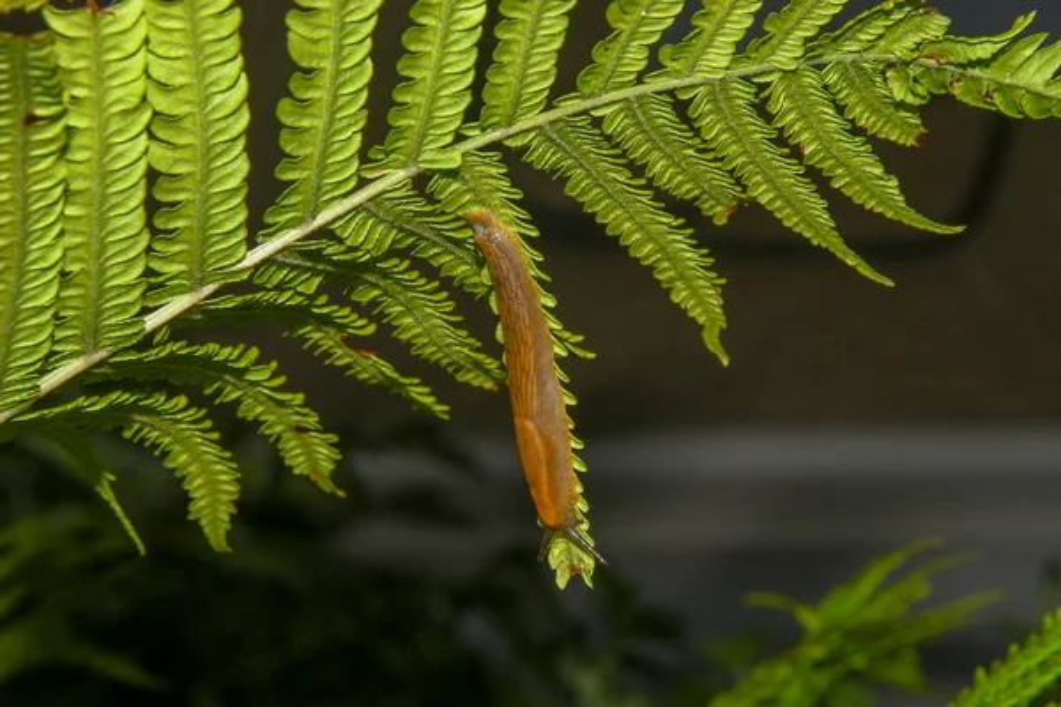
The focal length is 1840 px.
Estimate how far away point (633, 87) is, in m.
0.375
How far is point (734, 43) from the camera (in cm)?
37.0
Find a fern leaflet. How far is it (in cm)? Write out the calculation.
Position in the image: (322, 336)
Endpoints: (216, 297), (448, 409)
Size in pixels = sqrt((448 - 216)**2 + (409 - 297)**2) = 258 px
Physical size ~ 5.5 cm
Depth = focal length * physical size / size in pixels = 1840 * 5.5 / 258 = 39.2 cm
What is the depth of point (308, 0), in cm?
34.1
